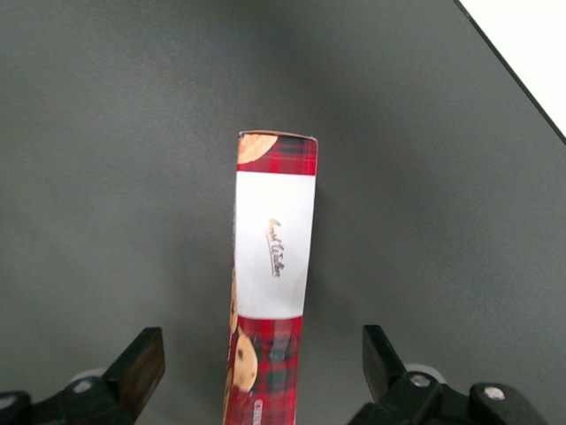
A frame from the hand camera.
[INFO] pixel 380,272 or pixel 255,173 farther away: pixel 380,272
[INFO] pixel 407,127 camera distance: 25.5 centimetres
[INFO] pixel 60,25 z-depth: 23.0 centimetres
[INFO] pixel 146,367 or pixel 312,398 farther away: pixel 312,398
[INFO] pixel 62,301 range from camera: 24.5 centimetres
